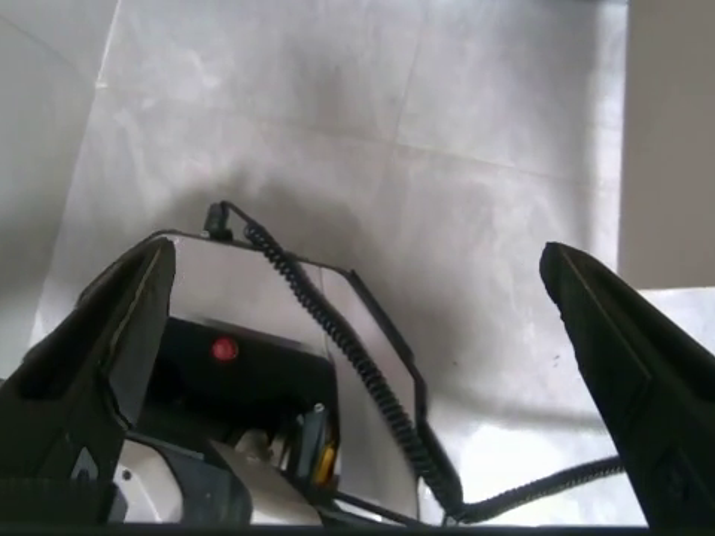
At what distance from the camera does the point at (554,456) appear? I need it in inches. 27.6 inches
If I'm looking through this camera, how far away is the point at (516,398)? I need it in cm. 71.8 centimeters
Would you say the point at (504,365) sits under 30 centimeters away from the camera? no
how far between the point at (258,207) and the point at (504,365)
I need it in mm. 451 millimeters
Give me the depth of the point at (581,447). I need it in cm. 69.2 centimeters
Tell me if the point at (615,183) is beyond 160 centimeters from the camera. no
